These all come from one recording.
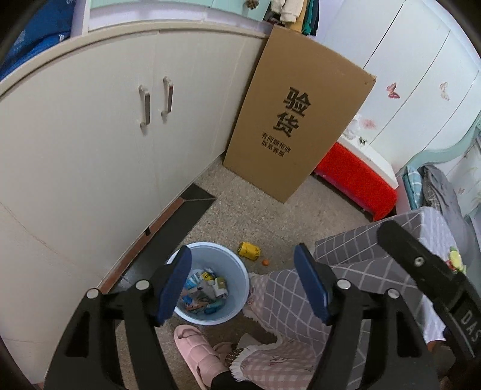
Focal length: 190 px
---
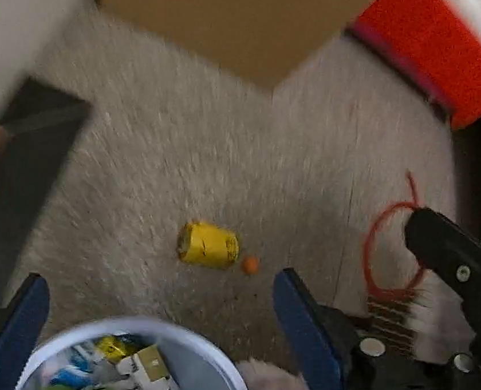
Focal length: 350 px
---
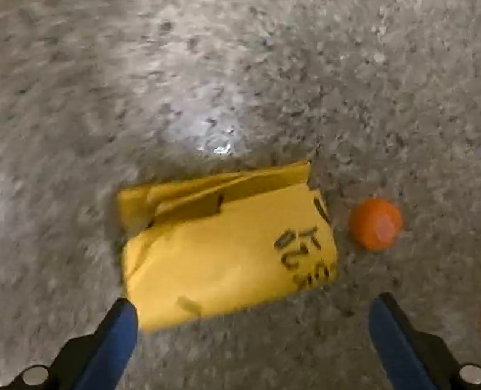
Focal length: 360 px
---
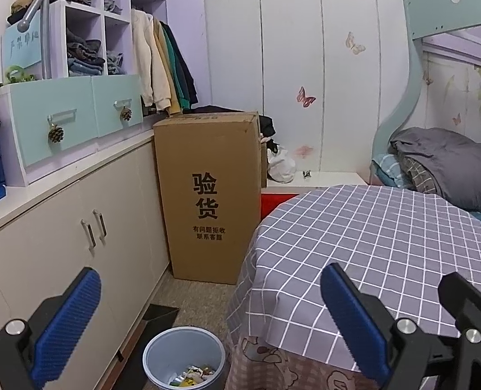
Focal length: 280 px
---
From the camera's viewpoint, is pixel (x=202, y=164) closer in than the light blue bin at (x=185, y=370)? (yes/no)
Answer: no
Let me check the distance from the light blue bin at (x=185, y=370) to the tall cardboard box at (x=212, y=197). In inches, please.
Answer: About 29.1 inches, straight-line.
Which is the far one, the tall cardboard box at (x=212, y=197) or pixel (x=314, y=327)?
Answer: It's the tall cardboard box at (x=212, y=197).
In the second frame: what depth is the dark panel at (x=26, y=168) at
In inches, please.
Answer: Its depth is about 19.4 inches.
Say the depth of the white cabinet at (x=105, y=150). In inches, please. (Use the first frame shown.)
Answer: It's about 11.6 inches away.
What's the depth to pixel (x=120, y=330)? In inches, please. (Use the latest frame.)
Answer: Around 35.8 inches.
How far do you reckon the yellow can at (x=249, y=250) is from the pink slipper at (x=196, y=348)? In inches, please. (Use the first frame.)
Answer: It comes to 19.0 inches.
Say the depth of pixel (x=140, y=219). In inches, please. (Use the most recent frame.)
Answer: Depth: 43.5 inches.
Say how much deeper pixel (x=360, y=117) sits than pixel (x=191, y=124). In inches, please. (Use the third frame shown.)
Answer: The gap is 0.9 inches.
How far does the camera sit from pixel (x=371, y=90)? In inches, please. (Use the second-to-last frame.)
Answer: I'd estimate 7.0 inches.
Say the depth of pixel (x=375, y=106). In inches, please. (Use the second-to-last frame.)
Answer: Roughly 7.1 inches from the viewpoint.
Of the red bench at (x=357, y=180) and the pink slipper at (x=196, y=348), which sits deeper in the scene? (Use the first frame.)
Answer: I think the red bench.
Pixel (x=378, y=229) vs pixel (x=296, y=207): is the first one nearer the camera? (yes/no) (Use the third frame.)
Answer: no
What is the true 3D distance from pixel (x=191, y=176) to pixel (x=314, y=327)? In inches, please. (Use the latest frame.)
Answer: That's roughly 38.5 inches.
